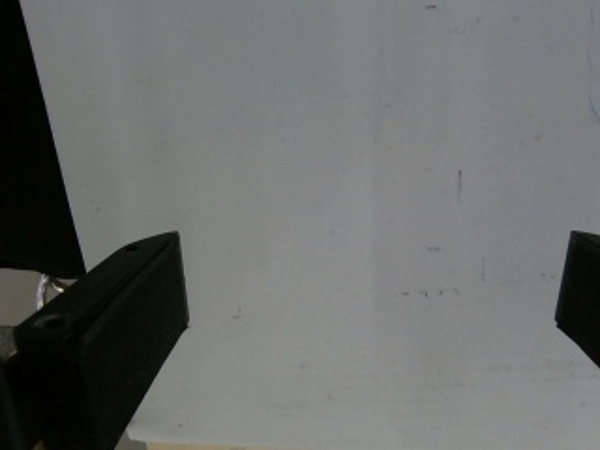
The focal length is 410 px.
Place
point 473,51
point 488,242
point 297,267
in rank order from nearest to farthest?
point 473,51
point 488,242
point 297,267

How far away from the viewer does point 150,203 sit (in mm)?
253

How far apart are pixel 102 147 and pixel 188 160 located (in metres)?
0.054

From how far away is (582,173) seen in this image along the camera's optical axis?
0.198m

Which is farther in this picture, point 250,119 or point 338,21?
point 250,119

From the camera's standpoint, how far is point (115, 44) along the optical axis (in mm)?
232

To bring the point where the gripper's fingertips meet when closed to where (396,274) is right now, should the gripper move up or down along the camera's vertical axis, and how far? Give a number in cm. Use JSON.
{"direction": "down", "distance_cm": 2.3}

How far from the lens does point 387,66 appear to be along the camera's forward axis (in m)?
0.205

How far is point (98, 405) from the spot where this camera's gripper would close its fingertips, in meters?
0.071

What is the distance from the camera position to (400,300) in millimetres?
237

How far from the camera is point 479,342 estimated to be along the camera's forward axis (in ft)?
0.769

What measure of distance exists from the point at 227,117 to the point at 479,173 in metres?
0.140

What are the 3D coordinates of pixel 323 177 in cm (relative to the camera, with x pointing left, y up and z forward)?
(-1.3, 2.7, 22.7)

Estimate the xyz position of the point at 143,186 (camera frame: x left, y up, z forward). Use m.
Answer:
(0.093, 0.023, 0.251)

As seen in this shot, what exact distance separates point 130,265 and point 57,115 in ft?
0.710

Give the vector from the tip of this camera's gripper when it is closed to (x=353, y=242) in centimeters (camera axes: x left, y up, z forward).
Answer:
(-1.3, -0.4, 12.2)

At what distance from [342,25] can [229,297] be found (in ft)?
0.555

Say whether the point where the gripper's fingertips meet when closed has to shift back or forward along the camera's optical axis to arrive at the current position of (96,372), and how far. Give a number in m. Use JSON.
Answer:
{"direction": "back", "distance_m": 0.048}

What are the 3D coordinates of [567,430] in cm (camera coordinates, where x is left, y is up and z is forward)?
(-16.6, -12.8, 23.9)

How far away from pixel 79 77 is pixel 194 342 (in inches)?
6.84

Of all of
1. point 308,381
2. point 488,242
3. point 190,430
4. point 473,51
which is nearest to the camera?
point 473,51

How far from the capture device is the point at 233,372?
0.900 ft

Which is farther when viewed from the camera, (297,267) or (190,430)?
(190,430)

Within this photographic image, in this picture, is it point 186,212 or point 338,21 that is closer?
point 338,21

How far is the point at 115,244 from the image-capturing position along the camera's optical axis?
0.267 m

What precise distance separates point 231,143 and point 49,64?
11.5 cm

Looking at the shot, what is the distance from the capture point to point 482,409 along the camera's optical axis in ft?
0.807
